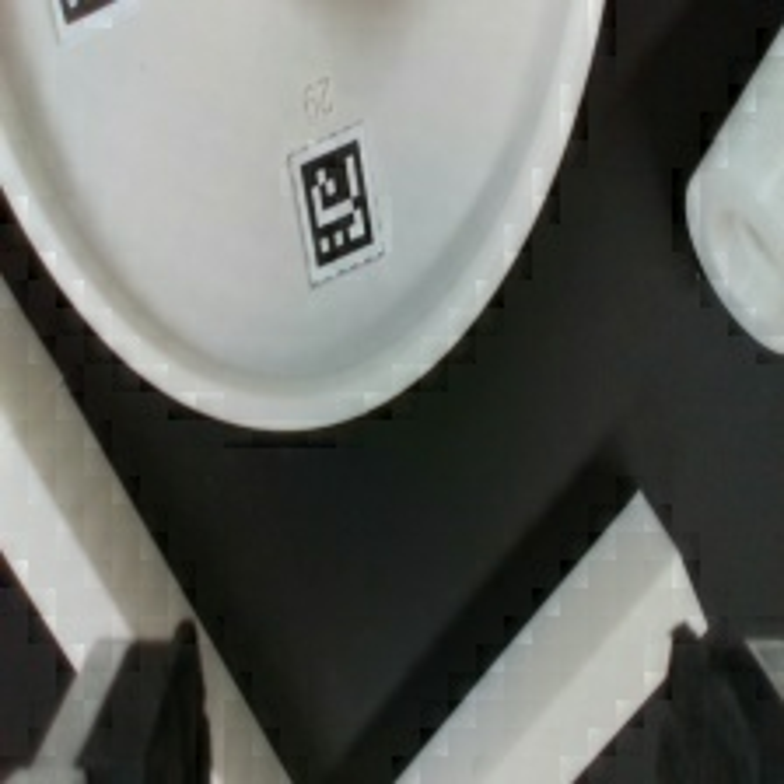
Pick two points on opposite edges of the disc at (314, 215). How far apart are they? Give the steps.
Actual span ≈ 16.3 cm
Opposite edges: (19, 215), (533, 215)
Span in pixels = 533 − 19 = 514 px
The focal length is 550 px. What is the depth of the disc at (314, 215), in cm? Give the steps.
Depth = focal length × actual span / span in pixels = 550 × 16.3 / 514 = 17.4 cm
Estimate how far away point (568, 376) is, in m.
0.20
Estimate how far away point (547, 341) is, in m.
0.20
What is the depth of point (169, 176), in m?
0.18
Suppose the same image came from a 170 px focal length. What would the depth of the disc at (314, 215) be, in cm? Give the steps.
Depth = focal length × actual span / span in pixels = 170 × 16.3 / 514 = 5.4 cm
